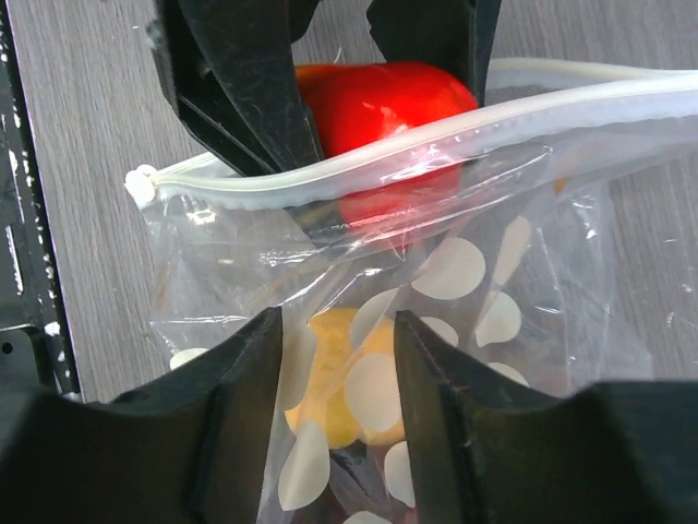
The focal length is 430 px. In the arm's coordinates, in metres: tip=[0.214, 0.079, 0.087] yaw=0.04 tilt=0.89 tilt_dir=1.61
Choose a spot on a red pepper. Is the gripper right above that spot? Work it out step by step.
Red pepper: at (362, 104)
Where the gripper would land: (336, 318)
Error right in the image ≈ 0.009 m
Error up in the image ≈ 0.067 m
Image right, in the arm's axes = (cos(yaw), sin(yaw)) = (cos(0.04), sin(0.04)) = (0.999, 0.040)
Image up, in the arm's axes = (-sin(yaw), cos(yaw)) = (-0.040, 0.999)
Move = error right × image right + error up × image up = 0.009 × (0.999, 0.040) + 0.067 × (-0.040, 0.999) = (0.006, 0.067) m
Goal = tip + move = (0.214, 0.079) + (0.006, 0.067) = (0.220, 0.146) m
Distance to move = √(0.006² + 0.067²) = 0.067 m
Lined up (within 0.02 m)? 0.067 ≥ 0.02, so no
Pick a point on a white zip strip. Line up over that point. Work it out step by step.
White zip strip: at (648, 98)
Where the gripper would land: (336, 318)
Error right in the image ≈ 0.080 m
Error up in the image ≈ 0.060 m
Image right, in the arm's axes = (cos(yaw), sin(yaw)) = (cos(0.04), sin(0.04)) = (0.999, 0.040)
Image up, in the arm's axes = (-sin(yaw), cos(yaw)) = (-0.040, 0.999)
Move = error right × image right + error up × image up = 0.080 × (0.999, 0.040) + 0.060 × (-0.040, 0.999) = (0.078, 0.063) m
Goal = tip + move = (0.214, 0.079) + (0.078, 0.063) = (0.292, 0.142) m
Distance to move = √(0.078² + 0.063²) = 0.100 m
Lined up already (within 0.02 m)? 0.100 ≥ 0.02, so no
